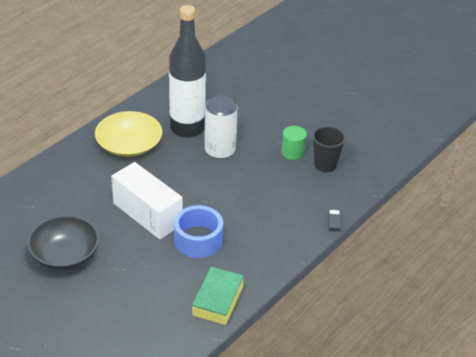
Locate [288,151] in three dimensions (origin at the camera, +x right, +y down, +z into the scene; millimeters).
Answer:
(108, -57, 2018)

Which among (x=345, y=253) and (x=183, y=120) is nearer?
(x=183, y=120)

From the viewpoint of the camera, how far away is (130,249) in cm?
182.0

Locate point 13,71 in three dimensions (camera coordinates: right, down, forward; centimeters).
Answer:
(-88.1, -42.2, 374.4)

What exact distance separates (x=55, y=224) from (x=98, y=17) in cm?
236.4

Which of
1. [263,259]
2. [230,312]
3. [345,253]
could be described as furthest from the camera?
[345,253]

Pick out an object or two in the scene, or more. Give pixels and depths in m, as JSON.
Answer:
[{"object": "box", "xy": [146, 199], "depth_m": 1.815}, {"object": "cylinder", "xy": [294, 142], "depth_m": 1.998}]

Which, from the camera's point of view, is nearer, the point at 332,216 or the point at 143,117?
the point at 332,216

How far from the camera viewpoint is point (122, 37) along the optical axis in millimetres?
3942

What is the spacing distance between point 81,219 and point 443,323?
1.444m

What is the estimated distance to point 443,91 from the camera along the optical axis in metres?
2.227

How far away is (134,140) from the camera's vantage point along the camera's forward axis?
6.730 ft

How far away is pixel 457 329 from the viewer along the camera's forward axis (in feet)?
9.382

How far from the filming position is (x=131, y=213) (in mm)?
1876

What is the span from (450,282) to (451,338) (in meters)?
0.224

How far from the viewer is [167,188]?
184.0 centimetres

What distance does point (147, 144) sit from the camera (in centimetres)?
204.1

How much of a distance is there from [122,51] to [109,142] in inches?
74.31
